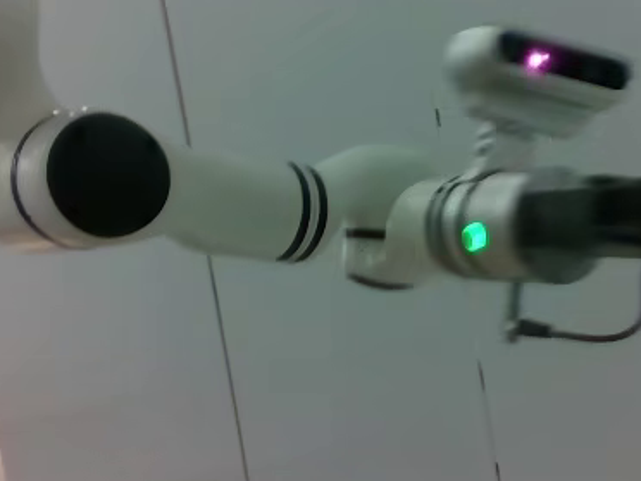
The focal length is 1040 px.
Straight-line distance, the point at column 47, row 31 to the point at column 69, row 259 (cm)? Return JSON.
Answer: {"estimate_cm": 35.4}
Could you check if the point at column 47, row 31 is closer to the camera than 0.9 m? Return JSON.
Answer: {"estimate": false}
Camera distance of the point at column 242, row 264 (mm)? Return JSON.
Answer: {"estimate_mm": 1631}
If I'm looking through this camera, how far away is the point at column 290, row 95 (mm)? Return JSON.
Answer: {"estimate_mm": 1588}
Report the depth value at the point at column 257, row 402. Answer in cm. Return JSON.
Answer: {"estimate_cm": 164.4}
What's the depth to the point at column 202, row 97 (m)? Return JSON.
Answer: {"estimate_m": 1.622}
